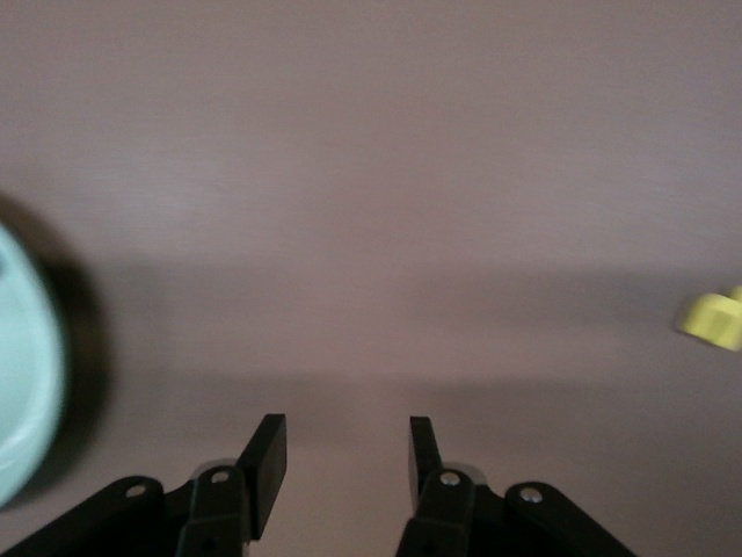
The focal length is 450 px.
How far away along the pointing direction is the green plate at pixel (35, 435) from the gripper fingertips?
67 millimetres.
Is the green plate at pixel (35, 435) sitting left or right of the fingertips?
Looks like left.
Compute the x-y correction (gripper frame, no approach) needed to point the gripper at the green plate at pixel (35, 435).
It's 168 millimetres to the left and 24 millimetres down in the gripper's frame.
